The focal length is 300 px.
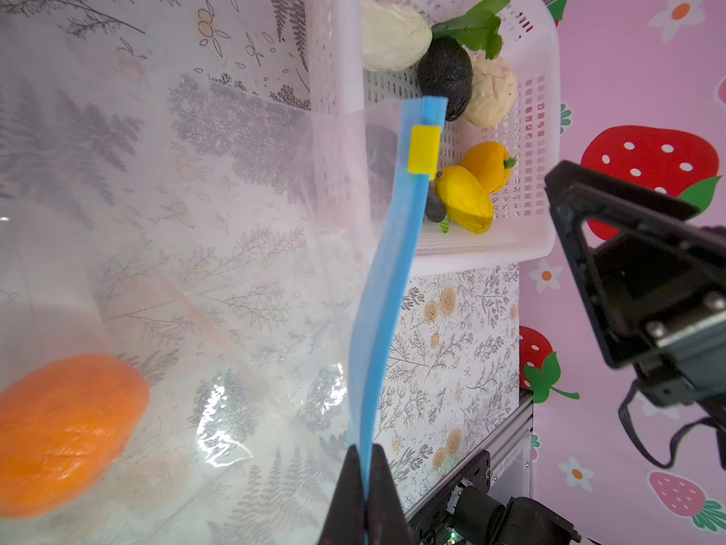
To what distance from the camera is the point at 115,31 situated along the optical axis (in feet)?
0.631

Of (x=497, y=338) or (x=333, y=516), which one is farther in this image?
(x=497, y=338)

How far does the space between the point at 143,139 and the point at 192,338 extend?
12.7 cm

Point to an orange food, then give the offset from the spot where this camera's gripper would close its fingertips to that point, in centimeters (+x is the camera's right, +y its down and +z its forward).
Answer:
(53, 434), offset (-13.7, 1.2, 4.1)

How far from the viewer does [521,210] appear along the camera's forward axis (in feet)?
1.380

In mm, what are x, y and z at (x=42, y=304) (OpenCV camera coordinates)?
(-179, 17, 171)

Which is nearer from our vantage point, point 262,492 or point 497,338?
point 262,492

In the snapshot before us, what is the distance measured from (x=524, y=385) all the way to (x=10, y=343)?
76.7 centimetres

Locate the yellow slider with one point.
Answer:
(423, 149)

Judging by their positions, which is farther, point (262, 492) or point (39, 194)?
point (262, 492)

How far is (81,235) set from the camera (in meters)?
0.182

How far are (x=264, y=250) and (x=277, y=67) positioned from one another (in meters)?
0.142

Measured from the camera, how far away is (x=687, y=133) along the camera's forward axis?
45.0cm

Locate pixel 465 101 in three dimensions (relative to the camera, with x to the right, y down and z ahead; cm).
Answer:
(12.0, -18.6, 36.3)

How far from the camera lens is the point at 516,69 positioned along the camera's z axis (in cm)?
41.5

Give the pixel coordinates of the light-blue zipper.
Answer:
(386, 283)

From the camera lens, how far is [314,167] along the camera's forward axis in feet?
0.930

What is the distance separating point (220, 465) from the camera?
23.3cm

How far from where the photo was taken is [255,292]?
0.821 feet

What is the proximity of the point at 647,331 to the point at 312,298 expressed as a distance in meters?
0.232
